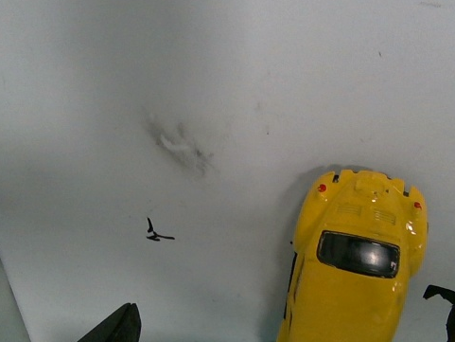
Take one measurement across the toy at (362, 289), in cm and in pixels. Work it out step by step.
Real size ≈ 3.9 cm
Opposite edges: (291, 270), (403, 300)
Apparent size = √((403 − 291)² + (300 − 270)²) = 116 px
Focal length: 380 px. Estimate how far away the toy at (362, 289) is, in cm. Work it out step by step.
Distance from the camera = focal length × real size / apparent size = 380 × 3.9 / 116 = 12.8 cm
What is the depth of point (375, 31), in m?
0.124
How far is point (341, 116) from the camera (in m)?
0.138
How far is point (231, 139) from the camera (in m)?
0.151
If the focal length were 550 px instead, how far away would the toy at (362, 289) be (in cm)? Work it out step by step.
Distance from the camera = focal length × real size / apparent size = 550 × 3.9 / 116 = 18.5 cm
